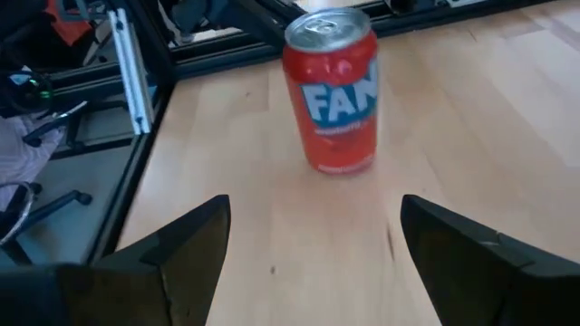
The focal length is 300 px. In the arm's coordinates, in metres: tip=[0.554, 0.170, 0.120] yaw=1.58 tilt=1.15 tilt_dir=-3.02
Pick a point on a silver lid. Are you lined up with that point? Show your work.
Silver lid: pixel (327, 30)
Spot straight below the gripper: (347, 314)
Offset right in the picture: about 0.018 m, after correcting for the viewing angle (in raw pixels, the point is left of the landing spot)
Offset up in the picture: about 0.134 m
Picture right, in the arm's axes = (cos(yaw), sin(yaw)) = (cos(1.58), sin(1.58)) = (-0.009, 1.000)
Picture up, in the arm's axes = (-sin(yaw), cos(yaw)) = (-1.000, -0.009)
Move = offset right * picture right + offset up * picture up = 0.018 * (-0.009, 1.000) + 0.134 * (-1.000, -0.009) = (-0.134, 0.017) m
Goal = tip + move = (0.554, 0.170) + (-0.134, 0.017) = (0.420, 0.187) m
Distance to move = sqrt((-0.134)^2 + 0.017^2) = 0.135 m
Lined up (within 0.02 m)? 0.135 >= 0.02, so no
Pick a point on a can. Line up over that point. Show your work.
Can: pixel (329, 57)
Spot straight below the gripper: (347, 314)
Offset right in the picture: about 0.016 m, after correcting for the viewing angle (in raw pixels, the point is left of the landing spot)
Offset up in the picture: about 0.111 m
Picture right, in the arm's axes = (cos(yaw), sin(yaw)) = (cos(1.58), sin(1.58)) = (-0.009, 1.000)
Picture up, in the arm's axes = (-sin(yaw), cos(yaw)) = (-1.000, -0.009)
Move = offset right * picture right + offset up * picture up = 0.016 * (-0.009, 1.000) + 0.111 * (-1.000, -0.009) = (-0.111, 0.015) m
Goal = tip + move = (0.554, 0.170) + (-0.111, 0.015) = (0.443, 0.185) m
Distance to move = sqrt((-0.111)^2 + 0.015^2) = 0.112 m
Lined up already (within 0.02 m)? 0.112 >= 0.02, so no
